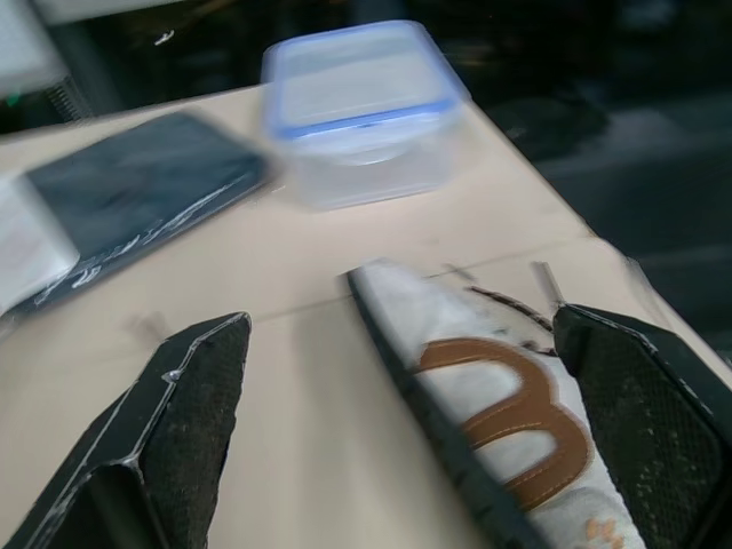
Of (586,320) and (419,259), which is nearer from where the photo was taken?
(586,320)

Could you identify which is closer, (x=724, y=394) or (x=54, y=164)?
(x=724, y=394)

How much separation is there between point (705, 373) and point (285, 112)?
0.290 metres

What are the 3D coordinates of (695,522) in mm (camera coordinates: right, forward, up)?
(46, 61, -33)

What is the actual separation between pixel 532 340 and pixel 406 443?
9.0 cm

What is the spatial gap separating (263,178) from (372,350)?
202 millimetres

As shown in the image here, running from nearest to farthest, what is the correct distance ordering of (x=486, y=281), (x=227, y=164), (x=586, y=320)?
1. (x=586, y=320)
2. (x=486, y=281)
3. (x=227, y=164)

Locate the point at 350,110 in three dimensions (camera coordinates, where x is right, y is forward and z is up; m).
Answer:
(-0.010, 0.289, 0.110)

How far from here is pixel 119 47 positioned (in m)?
0.863

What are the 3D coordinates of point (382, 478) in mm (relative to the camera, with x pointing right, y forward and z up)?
(7, 185, -82)

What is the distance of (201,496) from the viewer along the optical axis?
7.2cm

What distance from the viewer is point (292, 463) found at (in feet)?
0.644

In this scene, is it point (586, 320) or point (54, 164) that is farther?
point (54, 164)

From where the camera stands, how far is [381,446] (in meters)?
0.195

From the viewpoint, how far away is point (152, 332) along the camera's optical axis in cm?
27.0

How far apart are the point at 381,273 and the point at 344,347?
0.043 metres

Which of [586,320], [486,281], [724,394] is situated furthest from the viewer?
[486,281]

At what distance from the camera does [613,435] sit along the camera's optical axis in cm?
7.9

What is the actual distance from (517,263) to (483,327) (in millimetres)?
93

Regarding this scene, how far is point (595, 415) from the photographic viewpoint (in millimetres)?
86

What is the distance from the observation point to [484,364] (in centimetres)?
17.9

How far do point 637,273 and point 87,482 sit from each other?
0.948 feet

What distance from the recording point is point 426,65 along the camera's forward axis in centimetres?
32.8
